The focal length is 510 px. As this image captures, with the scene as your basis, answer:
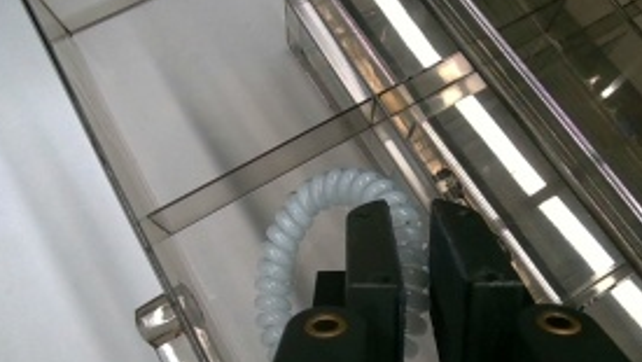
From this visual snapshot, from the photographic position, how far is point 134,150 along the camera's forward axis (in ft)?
0.730

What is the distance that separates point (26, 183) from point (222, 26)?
10.8 cm

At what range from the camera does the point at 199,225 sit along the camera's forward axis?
0.692 feet

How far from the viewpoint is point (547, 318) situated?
6.7cm

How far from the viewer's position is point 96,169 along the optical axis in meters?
0.219

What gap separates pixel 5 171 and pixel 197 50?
9.4 centimetres

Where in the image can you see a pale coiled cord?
(295,232)

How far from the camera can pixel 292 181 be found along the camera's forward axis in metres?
0.218

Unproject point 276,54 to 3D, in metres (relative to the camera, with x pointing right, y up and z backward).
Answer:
(-0.020, 0.058, -0.242)

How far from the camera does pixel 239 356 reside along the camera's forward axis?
0.193 meters

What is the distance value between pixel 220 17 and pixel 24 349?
0.532 ft

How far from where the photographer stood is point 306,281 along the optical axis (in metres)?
0.203

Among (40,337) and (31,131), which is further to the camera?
(31,131)

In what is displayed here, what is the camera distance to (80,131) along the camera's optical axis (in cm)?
22.5

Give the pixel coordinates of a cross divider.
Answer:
(269, 164)

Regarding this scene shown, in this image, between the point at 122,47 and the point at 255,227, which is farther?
the point at 122,47

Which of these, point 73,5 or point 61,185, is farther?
point 61,185

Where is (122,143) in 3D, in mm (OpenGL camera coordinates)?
(-83, 16, -224)

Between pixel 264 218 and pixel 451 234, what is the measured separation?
0.134 metres
